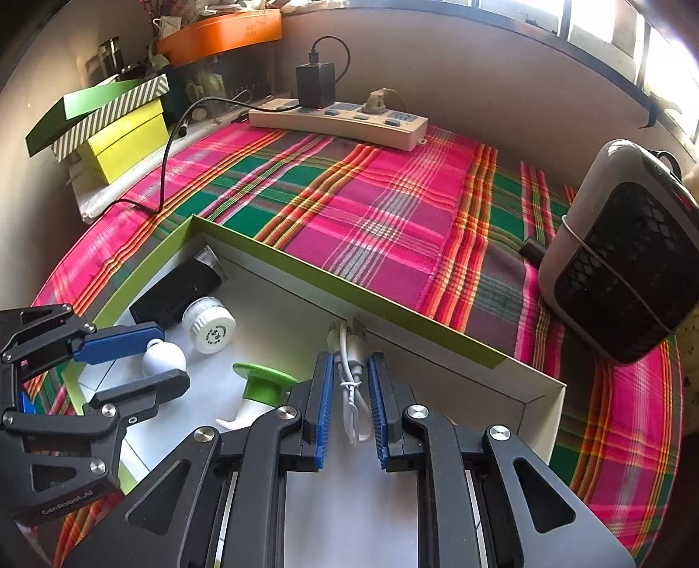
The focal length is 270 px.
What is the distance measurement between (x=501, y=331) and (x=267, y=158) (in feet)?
0.932

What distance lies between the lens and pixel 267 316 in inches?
5.99

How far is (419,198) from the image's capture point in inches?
8.62

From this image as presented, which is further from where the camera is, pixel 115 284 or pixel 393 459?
pixel 115 284

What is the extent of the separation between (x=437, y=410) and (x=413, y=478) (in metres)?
0.037

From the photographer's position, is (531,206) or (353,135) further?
(353,135)

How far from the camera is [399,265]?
0.175m

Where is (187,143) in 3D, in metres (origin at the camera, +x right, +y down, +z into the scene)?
(-0.260, -0.245, 0.333)

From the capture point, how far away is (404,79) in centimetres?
33.6

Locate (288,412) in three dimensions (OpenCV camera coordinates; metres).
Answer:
(-0.018, 0.038, 0.079)

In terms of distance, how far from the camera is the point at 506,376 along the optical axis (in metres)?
0.109

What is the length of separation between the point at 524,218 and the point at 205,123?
53.0cm

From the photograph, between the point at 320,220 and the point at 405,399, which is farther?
the point at 320,220

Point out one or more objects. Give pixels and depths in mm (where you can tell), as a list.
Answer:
- white ribbed cap [208,326]: 123 mm
- power strip [341,119]: 278 mm
- grey heater [624,253]
- orange bin [223,32]
- coiled white cable [349,386]
- small white mushroom-shaped knob [162,358]: 113 mm

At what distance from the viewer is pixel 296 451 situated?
6.7 cm

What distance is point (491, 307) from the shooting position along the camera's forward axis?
15.7cm

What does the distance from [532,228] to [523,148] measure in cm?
21.4

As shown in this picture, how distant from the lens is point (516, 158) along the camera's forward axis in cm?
29.6
